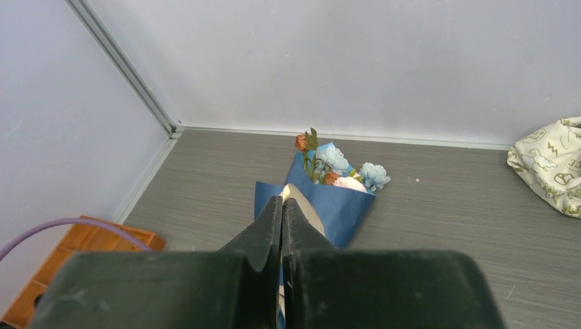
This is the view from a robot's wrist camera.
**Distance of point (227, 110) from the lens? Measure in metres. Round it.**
Approximately 0.87m.

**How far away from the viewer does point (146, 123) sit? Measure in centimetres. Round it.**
I'd estimate 93cm.

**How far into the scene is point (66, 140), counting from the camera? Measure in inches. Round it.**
Around 28in.

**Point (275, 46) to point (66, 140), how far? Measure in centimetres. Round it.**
Approximately 55cm.

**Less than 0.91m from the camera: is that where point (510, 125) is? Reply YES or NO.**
YES

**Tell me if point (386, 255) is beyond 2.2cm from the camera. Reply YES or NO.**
YES

